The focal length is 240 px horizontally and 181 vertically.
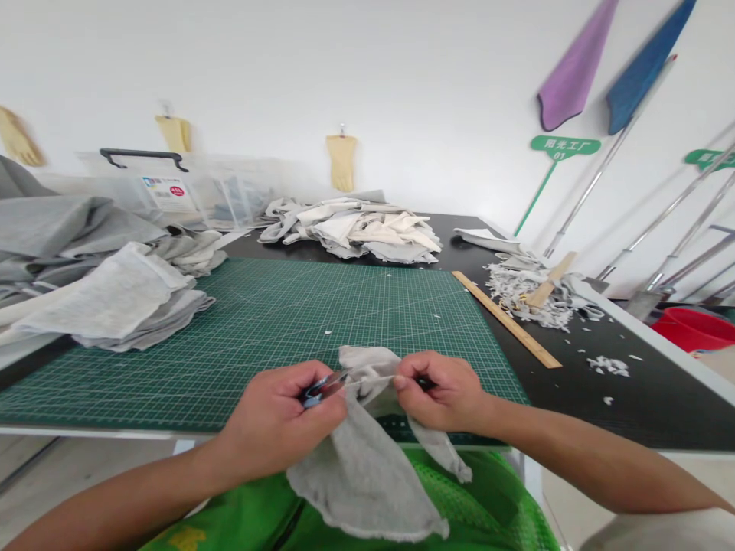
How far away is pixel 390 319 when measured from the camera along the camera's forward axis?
0.43 metres

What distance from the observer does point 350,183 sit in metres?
1.18

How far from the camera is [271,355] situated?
35.3 centimetres

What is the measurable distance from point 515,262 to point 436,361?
636 millimetres

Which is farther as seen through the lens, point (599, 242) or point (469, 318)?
point (599, 242)

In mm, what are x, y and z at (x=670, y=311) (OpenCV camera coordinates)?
(1985, 313, 1378)

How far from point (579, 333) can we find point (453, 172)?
1.12 metres

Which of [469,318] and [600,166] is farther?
[600,166]

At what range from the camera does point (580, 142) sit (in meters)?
0.98

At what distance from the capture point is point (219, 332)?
1.302 ft

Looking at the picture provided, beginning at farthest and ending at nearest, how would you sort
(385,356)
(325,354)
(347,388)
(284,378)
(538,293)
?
(538,293), (325,354), (385,356), (347,388), (284,378)

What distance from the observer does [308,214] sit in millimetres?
741

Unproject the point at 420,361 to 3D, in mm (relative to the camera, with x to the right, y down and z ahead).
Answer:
(46, 97, 199)

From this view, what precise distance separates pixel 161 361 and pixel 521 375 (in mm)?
502

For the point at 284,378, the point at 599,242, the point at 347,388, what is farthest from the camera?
the point at 599,242

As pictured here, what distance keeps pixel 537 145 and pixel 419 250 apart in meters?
1.00

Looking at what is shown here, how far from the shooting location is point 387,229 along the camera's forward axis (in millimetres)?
696

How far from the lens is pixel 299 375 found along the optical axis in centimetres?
18.4

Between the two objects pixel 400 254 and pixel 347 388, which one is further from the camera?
pixel 400 254

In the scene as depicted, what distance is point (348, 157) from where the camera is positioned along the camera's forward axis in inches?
43.34

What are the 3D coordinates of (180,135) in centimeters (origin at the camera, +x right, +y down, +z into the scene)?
(-81.2, -81.3, 108.8)

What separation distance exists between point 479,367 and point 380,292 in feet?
0.84

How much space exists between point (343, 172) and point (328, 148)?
14.8 centimetres
